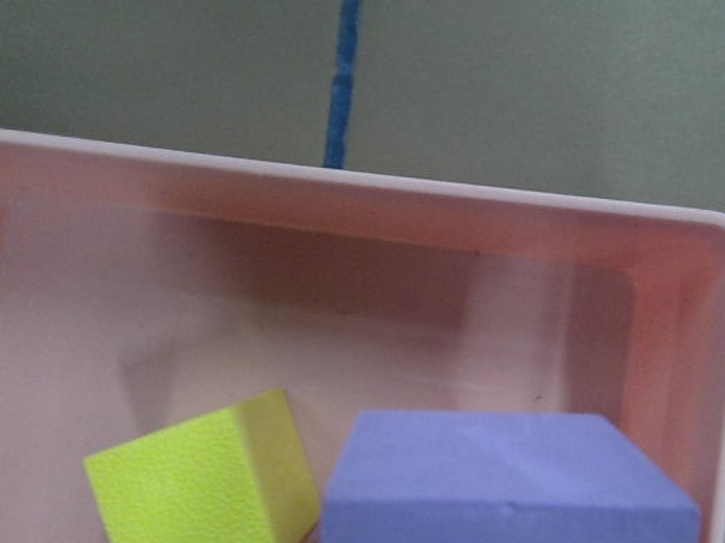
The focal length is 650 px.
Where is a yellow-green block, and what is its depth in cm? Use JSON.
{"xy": [208, 501], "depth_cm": 24.2}
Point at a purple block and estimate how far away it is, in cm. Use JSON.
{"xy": [471, 522], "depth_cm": 10.4}
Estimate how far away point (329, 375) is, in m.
0.303
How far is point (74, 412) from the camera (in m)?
0.312
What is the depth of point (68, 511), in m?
0.311
